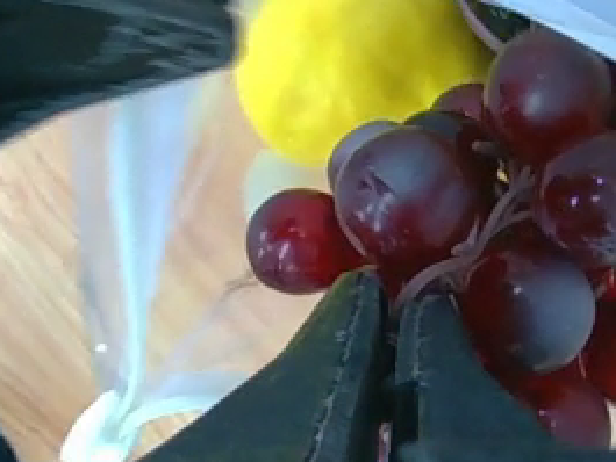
Please estimate how far the surface at (305, 400) lies from the surface at (26, 49).
Around 6.9 cm.
Given the surface at (135, 89) and the surface at (349, 386), return the one closer to the camera.
The surface at (349, 386) is in front.
Identify the one closer to the camera: the surface at (614, 372) or the surface at (305, 400).
The surface at (305, 400) is the nearer one.
How much is the distance from the surface at (614, 372) to the surface at (135, 89)?
~8.7 cm
Determine whether the surface at (552, 207) or the surface at (87, 326) is closer to the camera.
Going with the surface at (552, 207).
Determine whether the surface at (26, 49) is positioned at a distance of less than 30 cm from the camera. Return a boolean.
true
how far between the surface at (552, 207) and the surface at (349, 386)
Approximately 5.5 cm.
